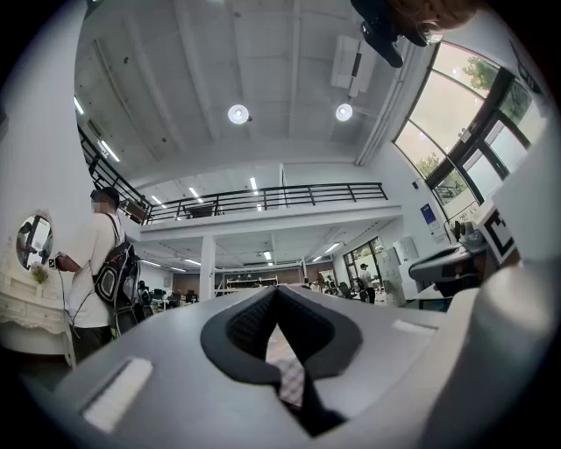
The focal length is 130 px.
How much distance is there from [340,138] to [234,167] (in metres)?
4.545

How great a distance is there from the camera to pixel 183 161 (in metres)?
4.415

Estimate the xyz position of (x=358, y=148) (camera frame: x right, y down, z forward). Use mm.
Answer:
(3403, -3145, 4689)

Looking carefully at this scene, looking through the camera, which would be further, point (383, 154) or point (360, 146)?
point (360, 146)

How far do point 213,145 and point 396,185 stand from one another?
22.767ft

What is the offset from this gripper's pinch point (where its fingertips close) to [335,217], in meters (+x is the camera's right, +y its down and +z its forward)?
(1.393, -0.175, 3.015)

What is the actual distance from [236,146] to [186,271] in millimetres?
7827

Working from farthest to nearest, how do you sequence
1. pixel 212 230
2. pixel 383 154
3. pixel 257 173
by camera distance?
pixel 257 173 > pixel 383 154 > pixel 212 230

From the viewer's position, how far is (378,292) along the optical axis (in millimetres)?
4100

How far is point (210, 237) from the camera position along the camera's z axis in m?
2.902

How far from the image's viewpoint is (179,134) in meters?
4.043

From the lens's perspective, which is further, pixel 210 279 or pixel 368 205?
pixel 368 205

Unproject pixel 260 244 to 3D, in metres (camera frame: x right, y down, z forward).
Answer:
(-0.619, 0.750, 4.575)

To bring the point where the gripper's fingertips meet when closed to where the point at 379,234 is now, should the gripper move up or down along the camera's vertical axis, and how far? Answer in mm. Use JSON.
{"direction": "down", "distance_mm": 398}

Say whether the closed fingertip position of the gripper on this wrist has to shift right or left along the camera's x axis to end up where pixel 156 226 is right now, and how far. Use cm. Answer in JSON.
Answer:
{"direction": "left", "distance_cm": 342.0}

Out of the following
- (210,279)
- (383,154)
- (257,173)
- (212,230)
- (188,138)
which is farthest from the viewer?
(257,173)

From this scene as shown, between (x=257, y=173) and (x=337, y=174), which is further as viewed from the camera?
(x=257, y=173)

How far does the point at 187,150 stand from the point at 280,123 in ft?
13.517

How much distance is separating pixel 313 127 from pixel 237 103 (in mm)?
2986

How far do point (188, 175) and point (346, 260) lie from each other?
8.770m

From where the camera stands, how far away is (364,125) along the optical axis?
404.3 cm

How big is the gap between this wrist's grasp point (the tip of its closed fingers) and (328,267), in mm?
7998

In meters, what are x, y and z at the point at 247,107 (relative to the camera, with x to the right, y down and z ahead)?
(-1.099, -4.127, 3.796)

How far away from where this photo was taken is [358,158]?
172.06 inches

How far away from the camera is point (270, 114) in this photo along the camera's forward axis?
4108 millimetres

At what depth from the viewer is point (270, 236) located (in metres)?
4.107

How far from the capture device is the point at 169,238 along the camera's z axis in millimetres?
2872
